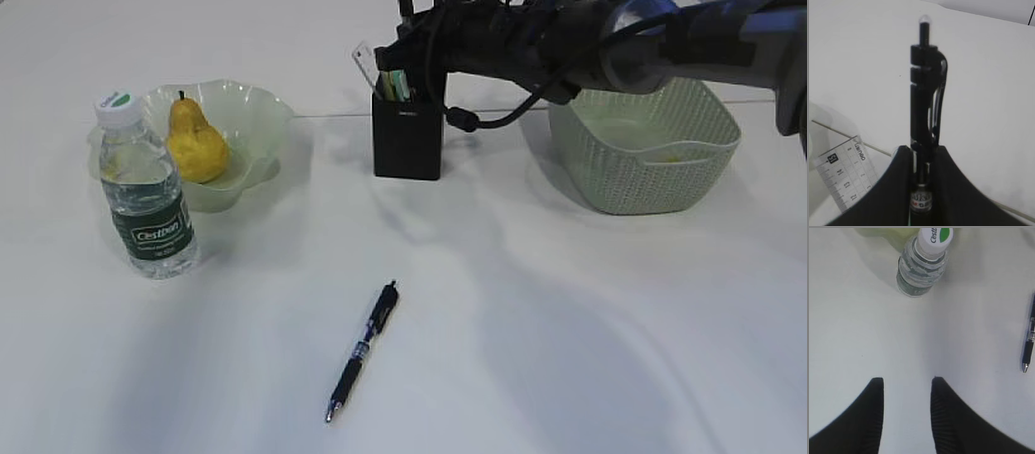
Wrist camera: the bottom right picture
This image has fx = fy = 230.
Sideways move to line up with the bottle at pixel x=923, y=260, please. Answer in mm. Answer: Estimate: 18 millimeters right.
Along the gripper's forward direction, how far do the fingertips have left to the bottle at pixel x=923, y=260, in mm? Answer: Still 170 millimeters.
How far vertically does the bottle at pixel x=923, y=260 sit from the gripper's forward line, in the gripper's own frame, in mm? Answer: Should be 59 millimeters up.
